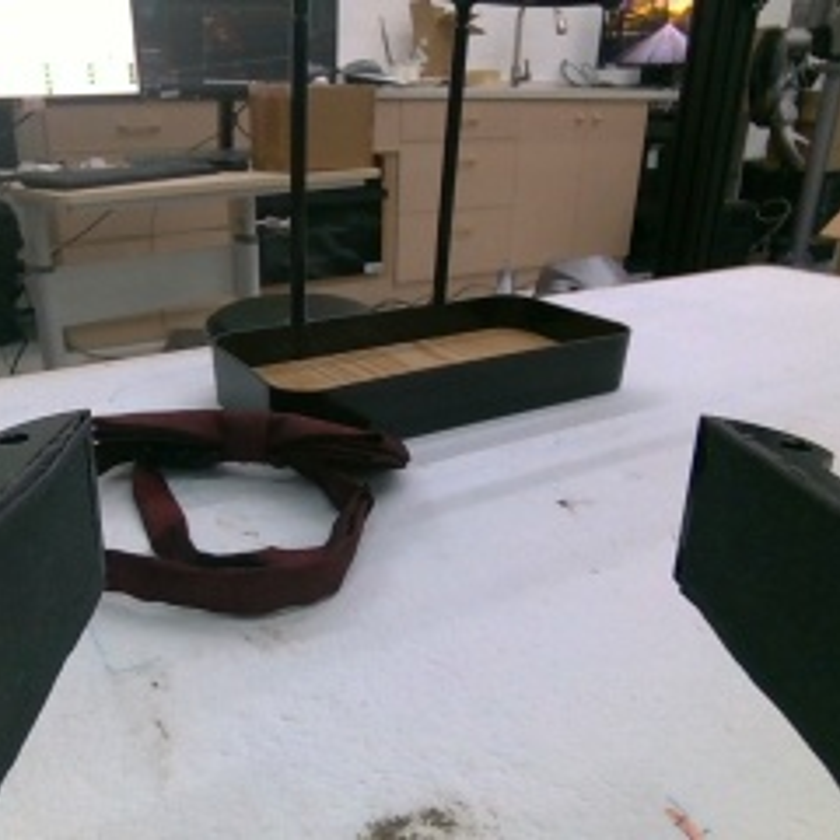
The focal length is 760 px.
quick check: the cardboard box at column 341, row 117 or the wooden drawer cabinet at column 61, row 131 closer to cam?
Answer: cardboard box
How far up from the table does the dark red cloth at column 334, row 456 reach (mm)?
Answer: 24
